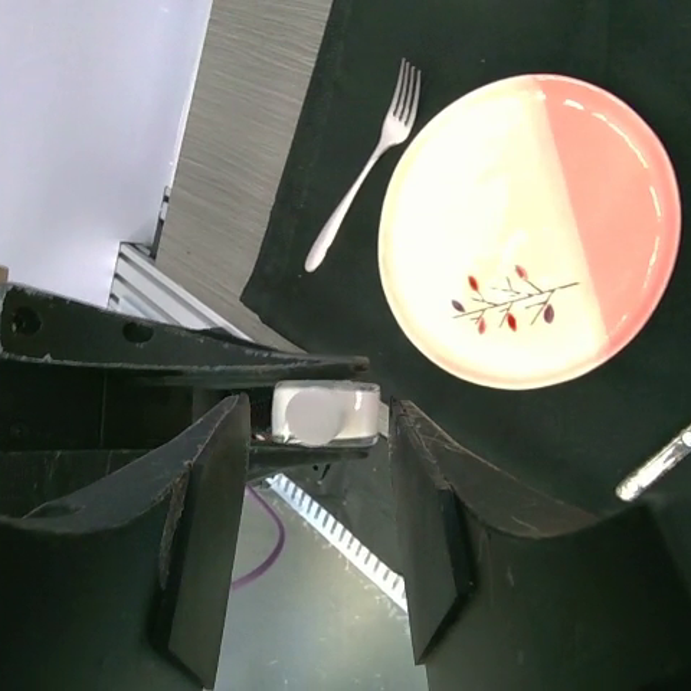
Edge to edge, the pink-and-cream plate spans 20.4 cm.
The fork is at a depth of 43.6 cm.
